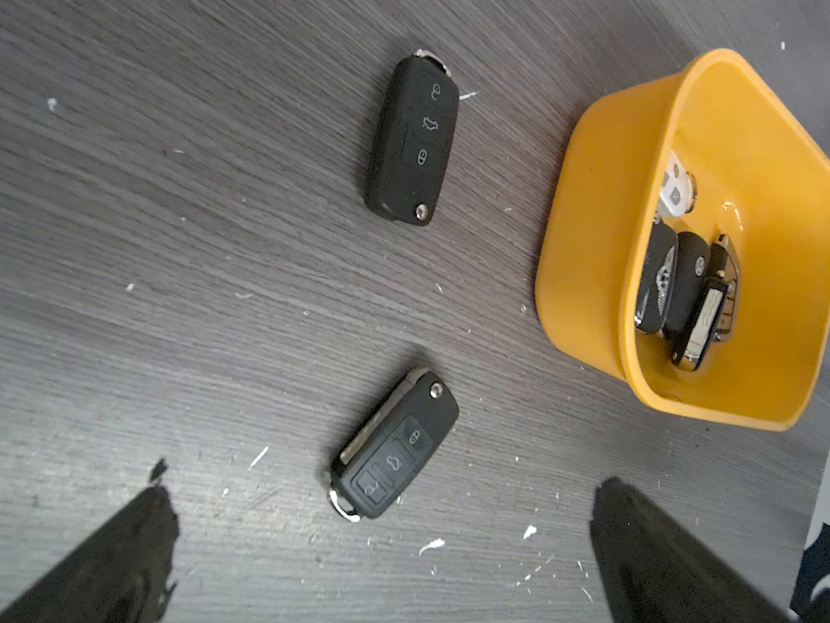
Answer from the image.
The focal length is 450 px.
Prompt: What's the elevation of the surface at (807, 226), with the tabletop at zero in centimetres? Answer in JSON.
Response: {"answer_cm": 5}

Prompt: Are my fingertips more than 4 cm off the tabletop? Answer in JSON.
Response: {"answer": true}

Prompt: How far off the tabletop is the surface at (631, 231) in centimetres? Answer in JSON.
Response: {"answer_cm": 6}

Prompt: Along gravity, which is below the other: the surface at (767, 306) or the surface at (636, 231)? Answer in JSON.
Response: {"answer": "surface at (767, 306)"}

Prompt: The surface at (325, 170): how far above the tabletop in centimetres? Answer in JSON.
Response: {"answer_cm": 0}

